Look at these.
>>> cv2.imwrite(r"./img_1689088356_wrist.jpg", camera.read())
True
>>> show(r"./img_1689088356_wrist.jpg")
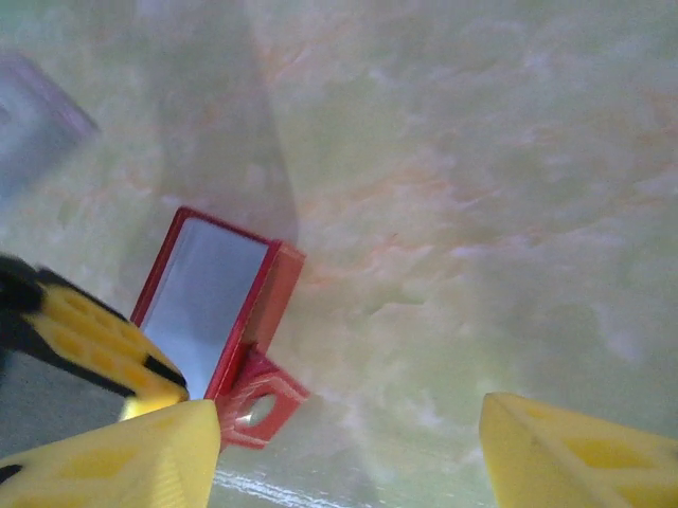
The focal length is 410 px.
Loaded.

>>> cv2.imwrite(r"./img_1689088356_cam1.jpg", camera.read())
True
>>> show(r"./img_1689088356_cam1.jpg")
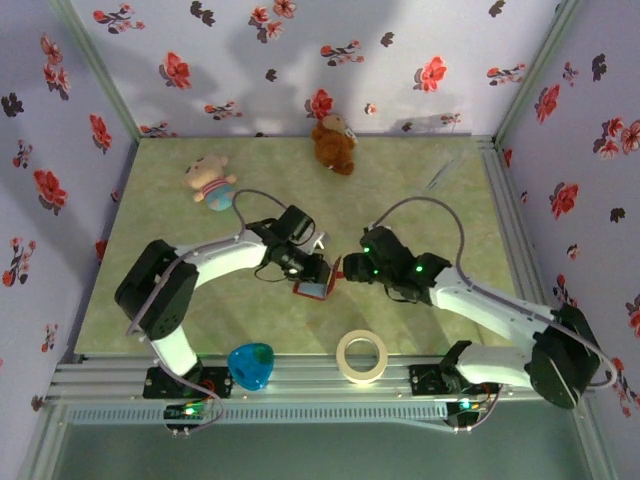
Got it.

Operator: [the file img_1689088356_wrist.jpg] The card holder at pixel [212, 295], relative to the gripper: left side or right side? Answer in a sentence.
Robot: Horizontally, the card holder at pixel [212, 295] is offset from the gripper to the left.
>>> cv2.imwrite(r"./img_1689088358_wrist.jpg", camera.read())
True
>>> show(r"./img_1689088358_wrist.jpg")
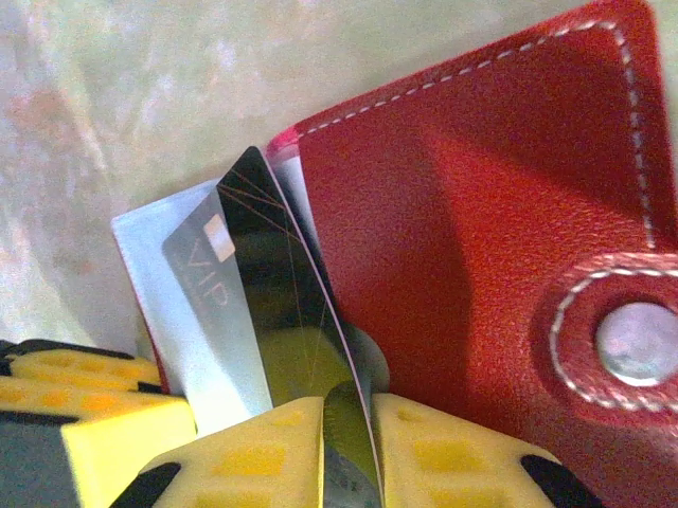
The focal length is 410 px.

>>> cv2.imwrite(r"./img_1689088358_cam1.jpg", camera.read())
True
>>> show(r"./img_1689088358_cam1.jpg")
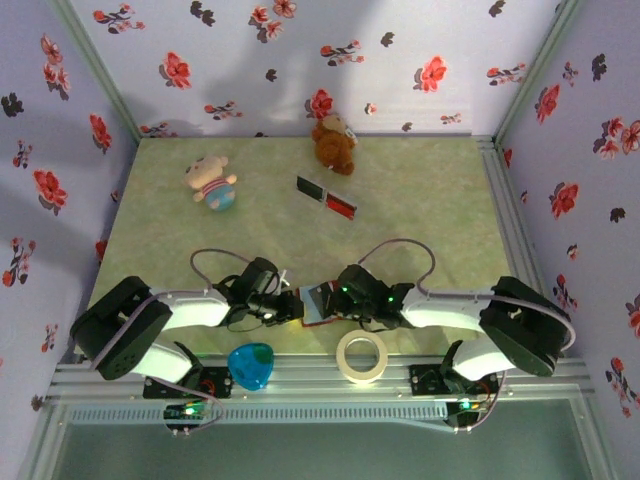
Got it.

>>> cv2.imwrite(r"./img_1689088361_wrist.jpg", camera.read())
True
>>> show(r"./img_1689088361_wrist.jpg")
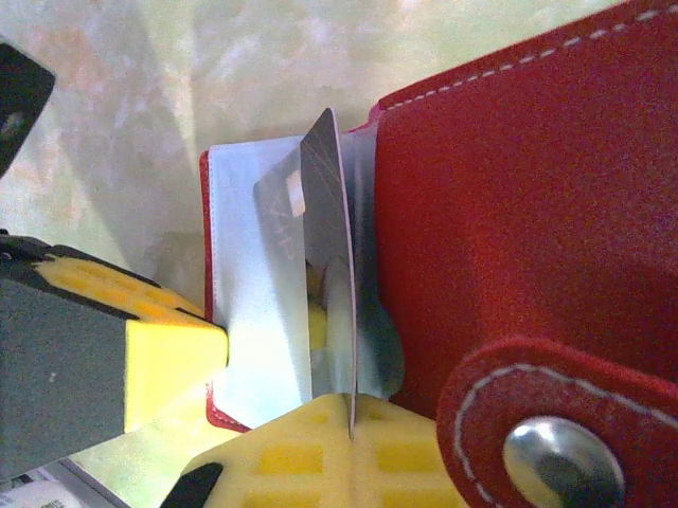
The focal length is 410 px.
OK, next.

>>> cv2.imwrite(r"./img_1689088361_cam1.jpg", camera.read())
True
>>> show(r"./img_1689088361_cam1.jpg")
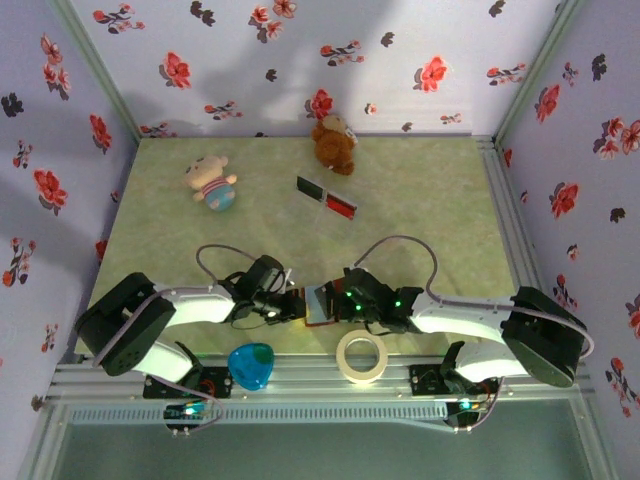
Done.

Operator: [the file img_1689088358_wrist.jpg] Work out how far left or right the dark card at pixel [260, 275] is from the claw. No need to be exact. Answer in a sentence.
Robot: Measured left/right from the fingertips, the dark card at pixel [260, 275] sits 23 mm left.
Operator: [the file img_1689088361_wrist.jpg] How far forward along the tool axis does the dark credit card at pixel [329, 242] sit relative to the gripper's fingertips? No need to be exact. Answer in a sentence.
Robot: The forward offset of the dark credit card at pixel [329, 242] from the gripper's fingertips along the gripper's pointing direction is 20 mm.
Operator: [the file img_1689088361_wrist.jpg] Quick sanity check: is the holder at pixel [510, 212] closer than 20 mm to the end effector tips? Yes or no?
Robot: No
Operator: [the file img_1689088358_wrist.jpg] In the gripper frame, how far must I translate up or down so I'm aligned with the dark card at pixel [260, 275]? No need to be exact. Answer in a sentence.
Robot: In the eye-in-hand camera, the up/down gap between the gripper's aim and the dark card at pixel [260, 275] is 22 mm up.
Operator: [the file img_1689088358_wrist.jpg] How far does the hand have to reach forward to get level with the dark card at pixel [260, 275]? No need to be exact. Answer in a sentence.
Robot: Counting only the direction the gripper points, the dark card at pixel [260, 275] is ahead of the jaw tips by 26 mm.
